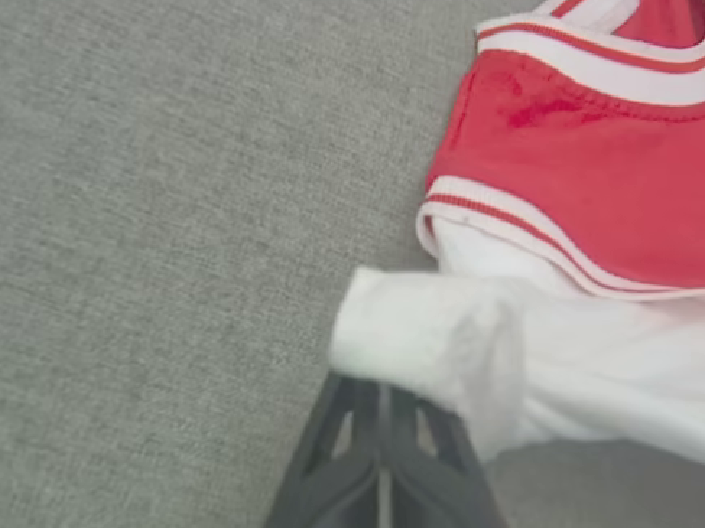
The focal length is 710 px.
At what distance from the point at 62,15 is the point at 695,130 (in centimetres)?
19.3

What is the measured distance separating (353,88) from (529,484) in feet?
0.378

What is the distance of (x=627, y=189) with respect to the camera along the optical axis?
20.1 cm

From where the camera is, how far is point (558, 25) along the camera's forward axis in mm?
222

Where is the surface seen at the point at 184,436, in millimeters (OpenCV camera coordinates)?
(-34, 35, 145)

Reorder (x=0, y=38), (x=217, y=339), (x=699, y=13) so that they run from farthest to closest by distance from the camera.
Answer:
(x=699, y=13)
(x=0, y=38)
(x=217, y=339)

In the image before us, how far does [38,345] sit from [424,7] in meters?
0.152

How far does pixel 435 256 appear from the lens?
0.175 m

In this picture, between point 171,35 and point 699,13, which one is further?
point 699,13

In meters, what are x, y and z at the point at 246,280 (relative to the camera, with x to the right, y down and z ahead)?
(-0.024, 0.004, 0.164)

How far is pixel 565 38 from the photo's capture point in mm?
220

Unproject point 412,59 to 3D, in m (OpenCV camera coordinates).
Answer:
(0.018, -0.060, 0.214)

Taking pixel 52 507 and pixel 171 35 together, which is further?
pixel 171 35

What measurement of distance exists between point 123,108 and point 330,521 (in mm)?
136

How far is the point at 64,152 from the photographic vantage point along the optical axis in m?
0.171

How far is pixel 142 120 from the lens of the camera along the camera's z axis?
0.179m

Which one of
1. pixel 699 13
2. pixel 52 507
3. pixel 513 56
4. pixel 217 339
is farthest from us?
pixel 699 13

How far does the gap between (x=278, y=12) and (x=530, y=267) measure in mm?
104

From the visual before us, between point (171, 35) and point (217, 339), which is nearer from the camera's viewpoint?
point (217, 339)

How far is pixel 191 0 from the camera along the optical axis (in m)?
0.203

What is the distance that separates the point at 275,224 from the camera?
17.3 cm

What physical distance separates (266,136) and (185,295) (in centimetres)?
4.9

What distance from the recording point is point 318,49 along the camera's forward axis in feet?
0.673
